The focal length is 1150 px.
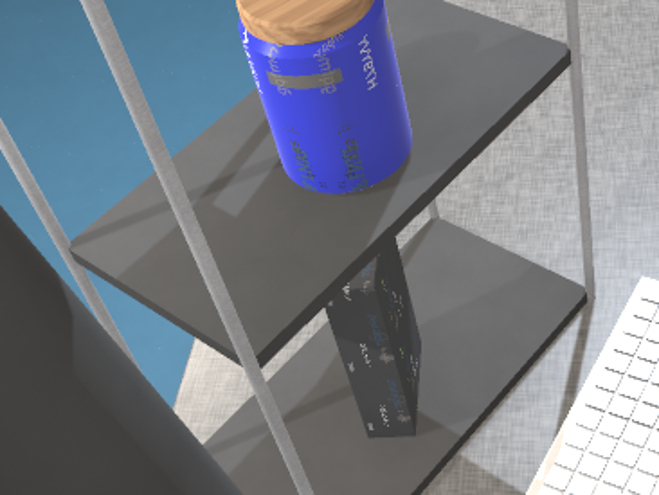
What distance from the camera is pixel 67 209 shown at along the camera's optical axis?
2162 millimetres

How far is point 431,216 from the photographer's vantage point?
1.04 meters

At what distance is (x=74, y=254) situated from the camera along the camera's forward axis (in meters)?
0.73

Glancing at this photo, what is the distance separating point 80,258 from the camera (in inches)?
28.72

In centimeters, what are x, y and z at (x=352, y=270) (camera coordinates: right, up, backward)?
(1.3, -1.4, -67.8)

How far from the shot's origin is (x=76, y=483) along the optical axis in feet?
1.27

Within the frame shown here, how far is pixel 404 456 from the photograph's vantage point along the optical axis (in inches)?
34.33

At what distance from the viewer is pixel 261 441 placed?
0.91 metres

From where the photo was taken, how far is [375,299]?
766 millimetres

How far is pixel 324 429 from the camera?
90.5cm
